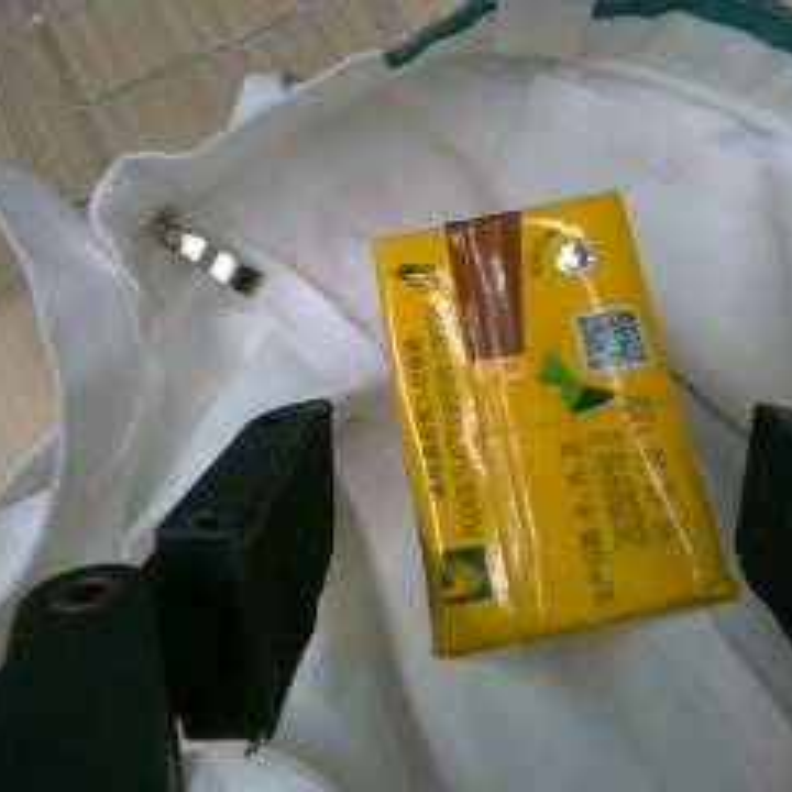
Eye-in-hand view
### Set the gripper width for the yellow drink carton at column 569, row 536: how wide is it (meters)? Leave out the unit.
0.041

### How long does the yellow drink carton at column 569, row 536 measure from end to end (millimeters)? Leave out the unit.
65

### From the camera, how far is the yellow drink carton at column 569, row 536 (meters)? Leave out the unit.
0.099

